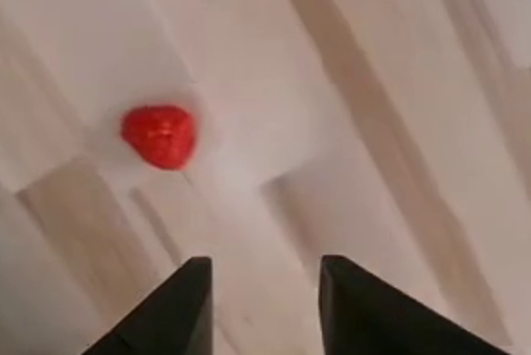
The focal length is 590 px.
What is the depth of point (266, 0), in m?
0.202
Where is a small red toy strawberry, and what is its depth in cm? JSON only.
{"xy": [160, 135], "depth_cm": 20.4}
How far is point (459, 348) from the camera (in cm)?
6.9
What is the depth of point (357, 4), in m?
0.200
